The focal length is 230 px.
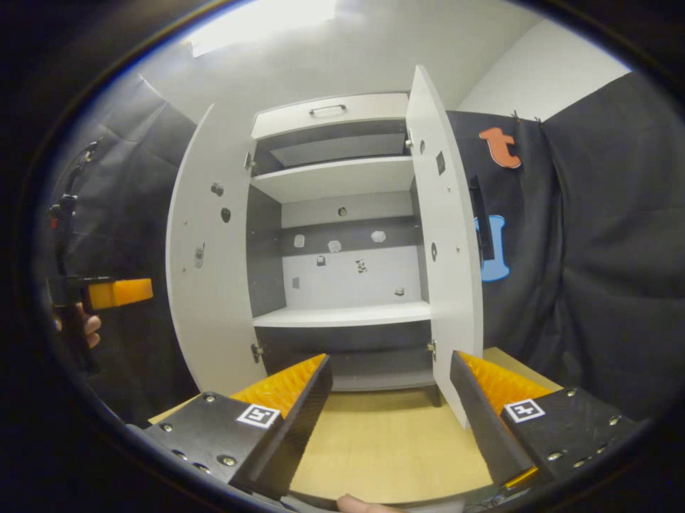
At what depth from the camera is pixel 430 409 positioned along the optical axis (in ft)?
1.585

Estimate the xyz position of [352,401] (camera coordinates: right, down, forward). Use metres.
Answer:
(0.007, 0.527, 0.602)

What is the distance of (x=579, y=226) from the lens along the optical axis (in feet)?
1.888

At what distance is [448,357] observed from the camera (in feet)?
1.173

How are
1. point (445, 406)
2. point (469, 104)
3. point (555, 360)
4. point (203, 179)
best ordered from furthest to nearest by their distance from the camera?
1. point (469, 104)
2. point (555, 360)
3. point (445, 406)
4. point (203, 179)

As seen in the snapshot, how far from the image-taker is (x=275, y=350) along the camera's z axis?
64.2cm

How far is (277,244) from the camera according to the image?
0.836m

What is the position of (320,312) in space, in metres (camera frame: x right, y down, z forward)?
(-0.076, 0.199, 0.706)

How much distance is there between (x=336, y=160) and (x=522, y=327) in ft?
3.826

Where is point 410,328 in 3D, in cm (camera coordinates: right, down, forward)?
(24.4, 30.2, 78.0)

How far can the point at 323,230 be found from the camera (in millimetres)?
875

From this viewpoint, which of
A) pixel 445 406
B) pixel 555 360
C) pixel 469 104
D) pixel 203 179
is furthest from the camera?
pixel 469 104

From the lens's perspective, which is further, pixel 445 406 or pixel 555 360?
pixel 555 360

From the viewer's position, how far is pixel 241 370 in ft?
1.449

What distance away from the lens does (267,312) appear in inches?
27.29

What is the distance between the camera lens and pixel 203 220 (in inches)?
16.02

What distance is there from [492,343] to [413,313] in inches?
24.79

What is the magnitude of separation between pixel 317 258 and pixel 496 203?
2.578ft

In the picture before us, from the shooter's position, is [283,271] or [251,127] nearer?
[251,127]

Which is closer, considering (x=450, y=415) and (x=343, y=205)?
(x=450, y=415)

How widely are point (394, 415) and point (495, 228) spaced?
870 mm

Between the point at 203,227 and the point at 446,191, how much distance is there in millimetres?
458

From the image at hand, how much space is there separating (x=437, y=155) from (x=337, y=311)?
0.558 meters
